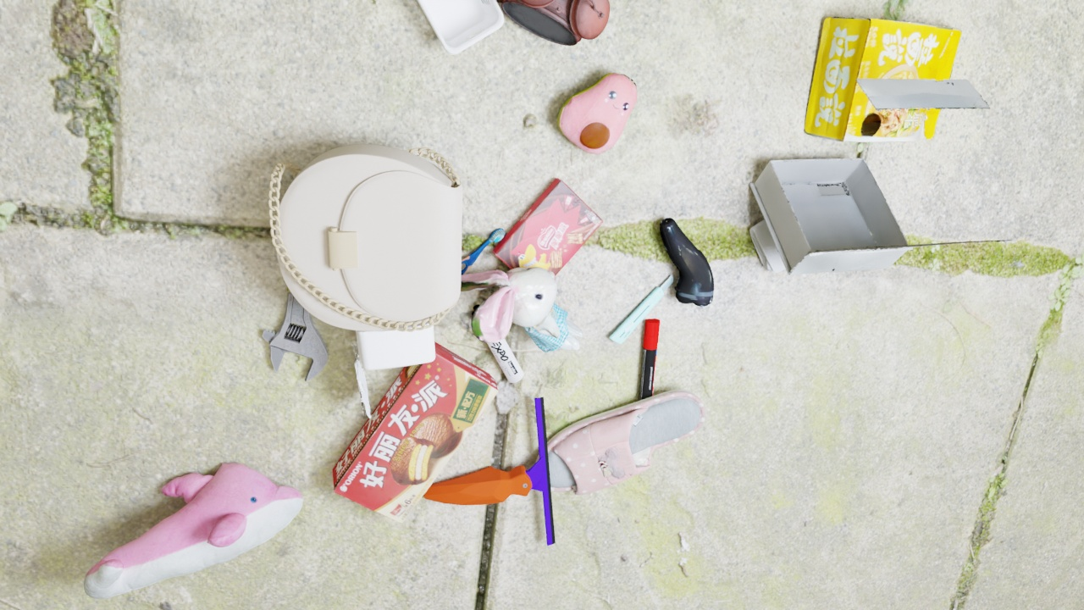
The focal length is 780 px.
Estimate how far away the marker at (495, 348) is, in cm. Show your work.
Edges: (475, 316), (520, 381)
Actual span across the view ≈ 11.0 cm
Span in pixels = √((520 - 475)² + (381 - 316)²) = 79 px
Distance = focal length × actual span / span in pixels = 780 × 11.0 / 79 = 108.6 cm
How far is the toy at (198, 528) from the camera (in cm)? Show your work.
Edges: (86, 574), (303, 501)
Actual span across the view ≈ 29.0 cm
Span in pixels = √((303 - 86)² + (574 - 501)²) = 229 px
Distance = focal length × actual span / span in pixels = 780 × 29.0 / 229 = 98.8 cm
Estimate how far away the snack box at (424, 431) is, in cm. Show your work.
Edges: (465, 359), (360, 505)
Actual span across the view ≈ 24.5 cm
Span in pixels = √((465 - 360)² + (505 - 359)²) = 180 px
Distance = focal length × actual span / span in pixels = 780 × 24.5 / 180 = 106.2 cm
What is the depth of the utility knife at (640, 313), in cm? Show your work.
Edges: (673, 278), (613, 342)
Actual span across the view ≈ 12.8 cm
Span in pixels = √((673 - 613)² + (342 - 278)²) = 88 px
Distance = focal length × actual span / span in pixels = 780 × 12.8 / 88 = 113.5 cm
